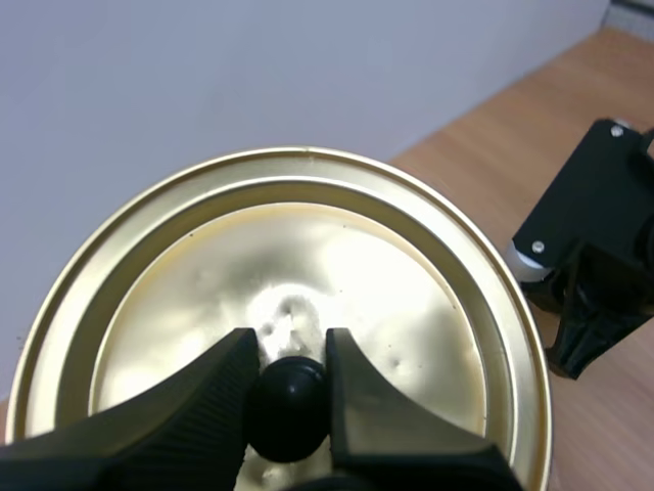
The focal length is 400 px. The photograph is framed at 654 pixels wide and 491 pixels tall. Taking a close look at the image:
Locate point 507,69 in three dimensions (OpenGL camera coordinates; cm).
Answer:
(23.8, 24.1, -54.1)

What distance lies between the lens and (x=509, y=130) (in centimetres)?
51.3

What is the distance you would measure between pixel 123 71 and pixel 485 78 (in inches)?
17.49

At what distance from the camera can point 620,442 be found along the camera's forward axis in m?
0.311

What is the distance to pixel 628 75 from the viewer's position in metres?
0.540

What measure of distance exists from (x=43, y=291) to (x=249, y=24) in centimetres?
28.8

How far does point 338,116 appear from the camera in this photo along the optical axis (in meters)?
0.419

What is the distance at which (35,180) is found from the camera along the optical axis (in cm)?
28.2

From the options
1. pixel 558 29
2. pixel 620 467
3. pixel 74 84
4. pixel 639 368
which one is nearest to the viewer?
pixel 74 84

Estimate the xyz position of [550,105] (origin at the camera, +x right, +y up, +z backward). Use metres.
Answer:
(0.289, 0.186, -0.528)

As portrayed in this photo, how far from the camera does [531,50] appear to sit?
1.800ft

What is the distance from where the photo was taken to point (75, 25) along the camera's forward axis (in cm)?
23.6

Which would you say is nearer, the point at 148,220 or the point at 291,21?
the point at 148,220

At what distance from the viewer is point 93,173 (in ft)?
0.999

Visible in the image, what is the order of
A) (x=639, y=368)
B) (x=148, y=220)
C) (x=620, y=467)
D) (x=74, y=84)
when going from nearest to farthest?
(x=148, y=220) < (x=74, y=84) < (x=620, y=467) < (x=639, y=368)

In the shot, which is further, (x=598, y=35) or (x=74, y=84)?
(x=598, y=35)

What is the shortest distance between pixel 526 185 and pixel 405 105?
0.558 ft

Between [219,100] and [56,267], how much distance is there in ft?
0.660

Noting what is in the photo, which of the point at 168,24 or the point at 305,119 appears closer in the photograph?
the point at 168,24

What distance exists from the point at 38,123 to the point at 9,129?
0.016m

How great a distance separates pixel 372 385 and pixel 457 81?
1.632 feet

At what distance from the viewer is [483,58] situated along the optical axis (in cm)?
49.9

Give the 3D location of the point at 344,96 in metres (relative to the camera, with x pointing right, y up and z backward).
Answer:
(0.011, 0.151, -0.406)
